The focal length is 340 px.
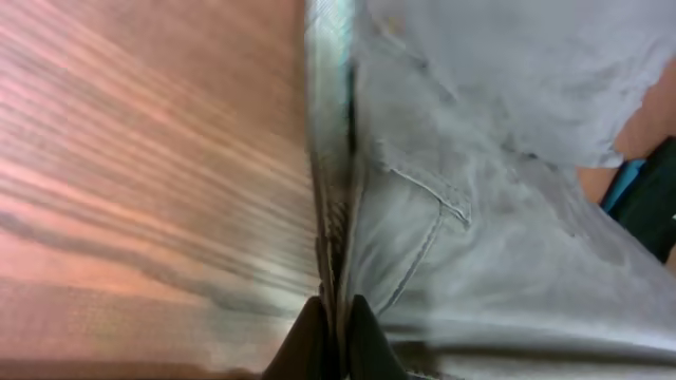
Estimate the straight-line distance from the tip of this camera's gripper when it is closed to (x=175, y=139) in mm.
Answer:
162

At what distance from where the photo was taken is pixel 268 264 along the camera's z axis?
28.7cm

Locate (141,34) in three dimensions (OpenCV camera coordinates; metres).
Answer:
(-0.102, -0.081, 0.175)

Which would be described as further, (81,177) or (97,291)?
(97,291)

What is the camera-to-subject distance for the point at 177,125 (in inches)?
8.01

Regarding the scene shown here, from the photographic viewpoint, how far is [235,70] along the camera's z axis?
0.204m

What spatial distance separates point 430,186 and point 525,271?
0.150 m

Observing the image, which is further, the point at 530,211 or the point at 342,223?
the point at 530,211

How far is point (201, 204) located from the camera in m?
0.234

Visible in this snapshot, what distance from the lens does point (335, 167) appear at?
258mm

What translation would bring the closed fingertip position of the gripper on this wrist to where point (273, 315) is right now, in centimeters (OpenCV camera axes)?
(-6.0, 8.2, 22.4)

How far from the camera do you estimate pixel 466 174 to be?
12.28 inches

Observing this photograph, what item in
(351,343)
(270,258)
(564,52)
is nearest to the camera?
(351,343)

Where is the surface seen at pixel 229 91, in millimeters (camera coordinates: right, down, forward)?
(-67, -61, 209)

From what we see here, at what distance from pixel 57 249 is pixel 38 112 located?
8.4 centimetres

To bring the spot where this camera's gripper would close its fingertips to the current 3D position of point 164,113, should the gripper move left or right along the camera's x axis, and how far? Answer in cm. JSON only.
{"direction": "left", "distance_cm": 10.0}

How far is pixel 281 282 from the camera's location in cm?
30.4

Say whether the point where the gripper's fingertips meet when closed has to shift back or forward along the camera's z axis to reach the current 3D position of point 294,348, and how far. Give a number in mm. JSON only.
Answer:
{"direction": "back", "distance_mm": 30}

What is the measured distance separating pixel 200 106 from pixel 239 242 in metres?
0.108

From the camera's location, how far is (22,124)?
168mm

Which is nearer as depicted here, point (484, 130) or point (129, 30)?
point (129, 30)

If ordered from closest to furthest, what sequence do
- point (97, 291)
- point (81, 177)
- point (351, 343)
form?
point (351, 343) → point (81, 177) → point (97, 291)

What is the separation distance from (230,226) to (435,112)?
18.6cm

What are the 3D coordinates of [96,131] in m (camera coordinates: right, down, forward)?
(-0.132, -0.033, 0.185)

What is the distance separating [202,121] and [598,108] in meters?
0.432

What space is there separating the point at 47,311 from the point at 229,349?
0.146 meters

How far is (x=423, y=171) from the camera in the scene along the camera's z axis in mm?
284
